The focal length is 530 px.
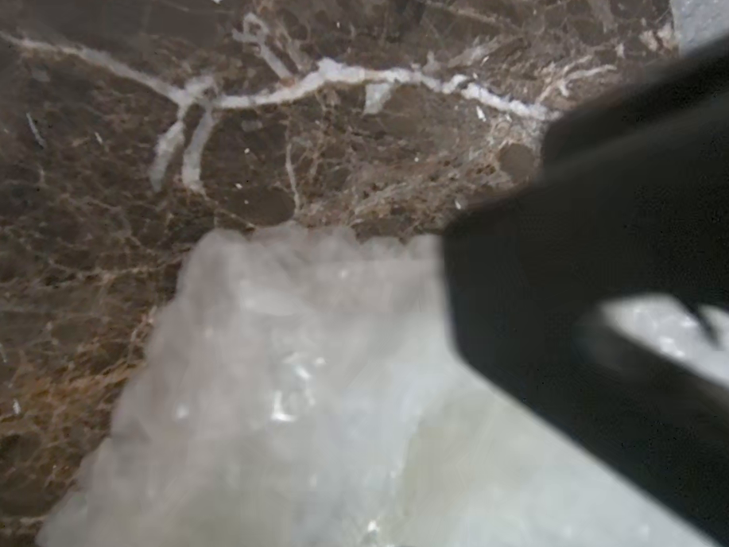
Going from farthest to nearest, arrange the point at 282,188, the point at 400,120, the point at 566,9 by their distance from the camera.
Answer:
the point at 566,9 → the point at 400,120 → the point at 282,188

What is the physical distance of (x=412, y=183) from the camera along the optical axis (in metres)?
0.177

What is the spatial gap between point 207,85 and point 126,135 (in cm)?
2.7

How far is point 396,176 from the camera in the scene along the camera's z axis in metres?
0.174

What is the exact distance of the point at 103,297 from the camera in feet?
0.430

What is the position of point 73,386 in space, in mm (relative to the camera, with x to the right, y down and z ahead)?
(-71, 26, 126)

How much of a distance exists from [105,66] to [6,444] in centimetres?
9.1

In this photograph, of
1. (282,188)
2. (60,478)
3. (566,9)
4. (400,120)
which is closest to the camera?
(60,478)

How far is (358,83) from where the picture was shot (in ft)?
0.564

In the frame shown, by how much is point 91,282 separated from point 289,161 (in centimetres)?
6.3

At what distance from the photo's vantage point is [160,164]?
141 mm

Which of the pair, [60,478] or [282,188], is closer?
[60,478]

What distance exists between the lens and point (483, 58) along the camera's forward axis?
19.6 centimetres

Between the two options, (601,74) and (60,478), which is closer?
(60,478)

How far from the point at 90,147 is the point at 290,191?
0.054 m

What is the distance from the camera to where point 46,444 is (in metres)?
0.122

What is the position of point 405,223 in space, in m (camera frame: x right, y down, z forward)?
(0.012, -0.015, 0.174)

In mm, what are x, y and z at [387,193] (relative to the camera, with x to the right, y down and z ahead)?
(7, -24, 172)

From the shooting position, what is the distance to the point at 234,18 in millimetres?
155

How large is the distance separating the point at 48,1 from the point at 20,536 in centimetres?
12.3

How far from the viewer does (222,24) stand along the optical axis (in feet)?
0.503

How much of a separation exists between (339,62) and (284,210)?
0.050 m

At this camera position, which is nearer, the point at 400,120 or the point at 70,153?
the point at 70,153
